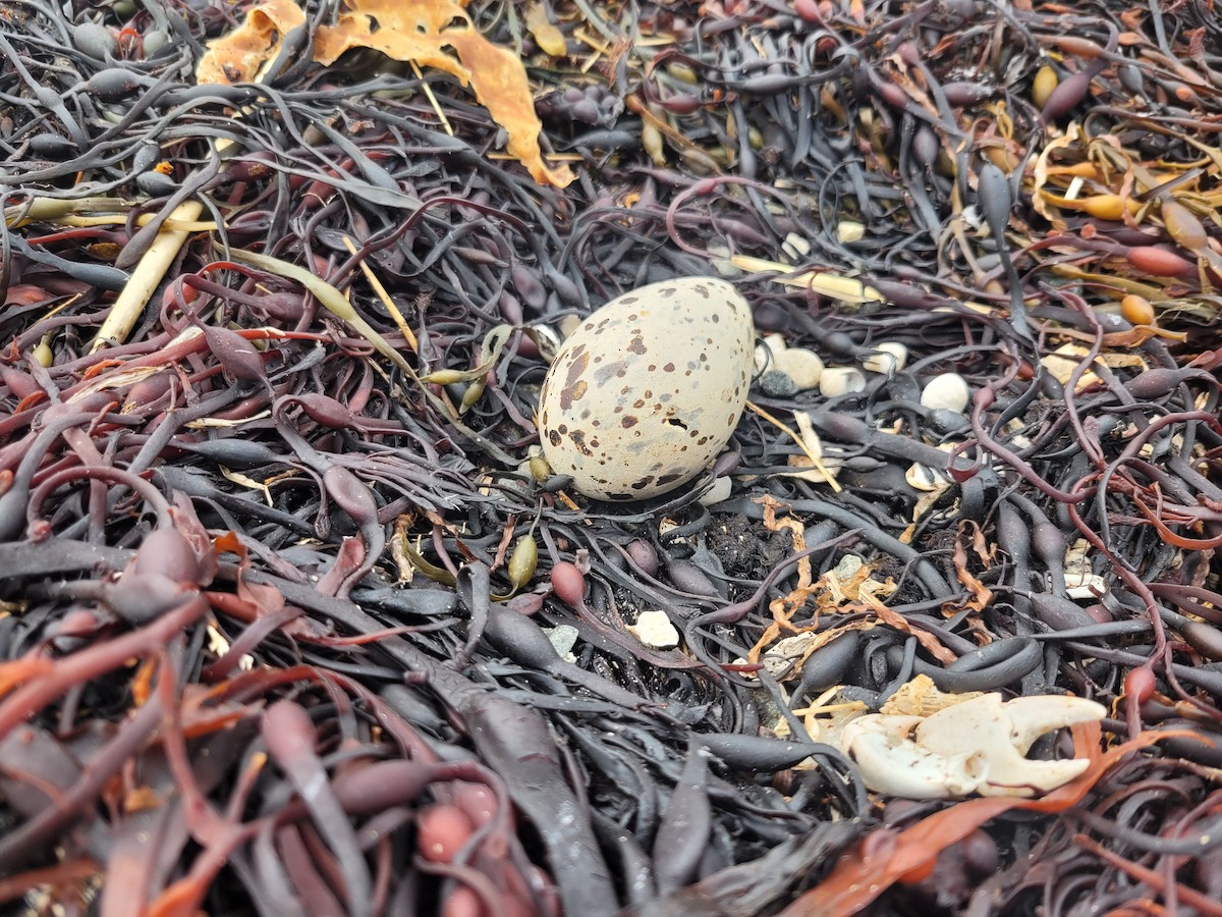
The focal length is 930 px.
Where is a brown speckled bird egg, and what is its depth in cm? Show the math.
Position in the image: (649, 387)
Opposite edges: (570, 473), (734, 289)
Apparent size = √((734 − 570)² + (473 − 289)²) = 246 px
Physical size ≈ 6.6 cm
Depth = focal length × physical size / apparent size = 930 × 6.6 / 246 = 25.0 cm
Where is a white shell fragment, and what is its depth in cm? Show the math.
Position in the image: (965, 747)
Opposite edges: (850, 757), (1102, 717)
Apparent size = √((1102 − 850)² + (757 − 717)²) = 255 px
Physical size ≈ 5.5 cm
Depth = focal length × physical size / apparent size = 930 × 5.5 / 255 = 20.1 cm
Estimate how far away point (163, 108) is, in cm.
29.1
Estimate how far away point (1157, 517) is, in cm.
23.9
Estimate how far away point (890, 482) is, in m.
0.27
